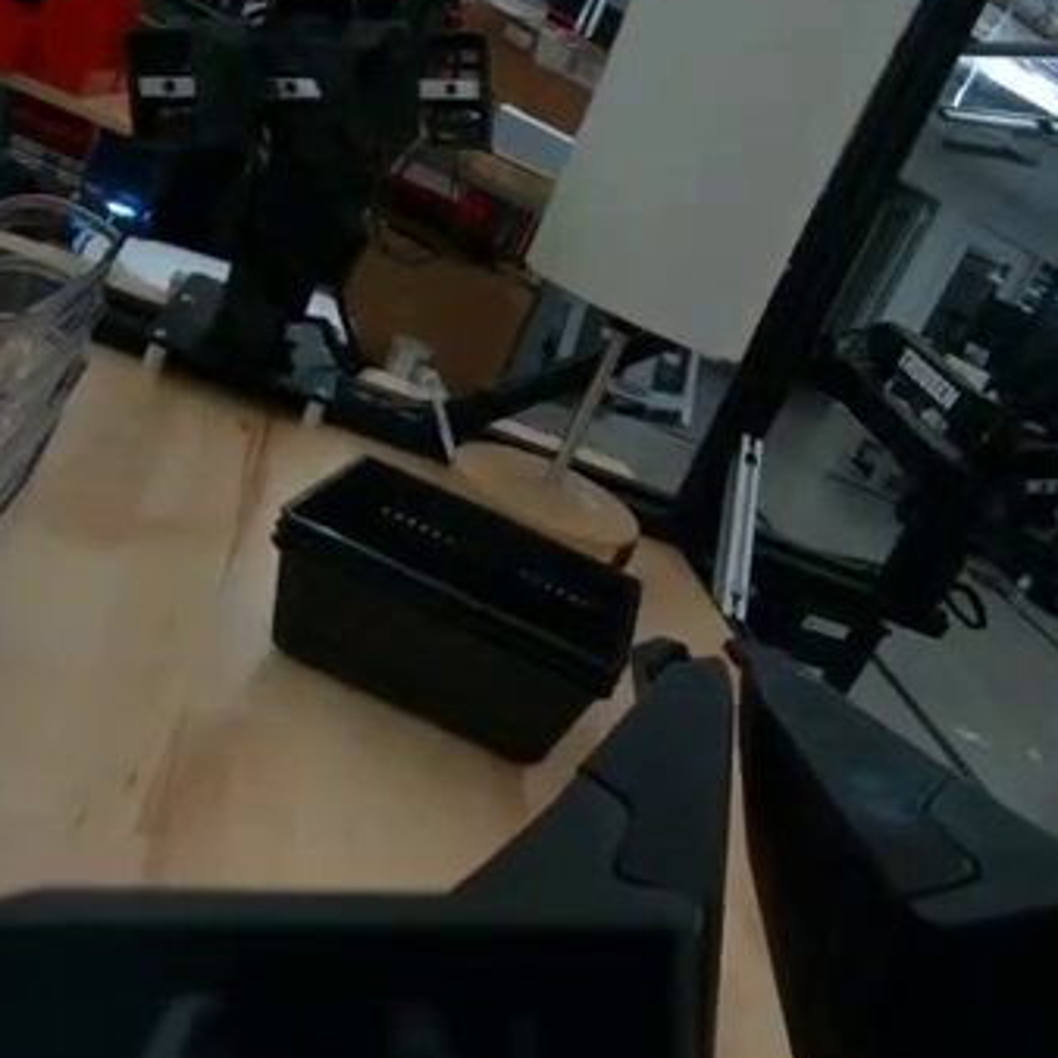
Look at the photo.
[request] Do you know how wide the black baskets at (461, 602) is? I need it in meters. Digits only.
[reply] 0.155
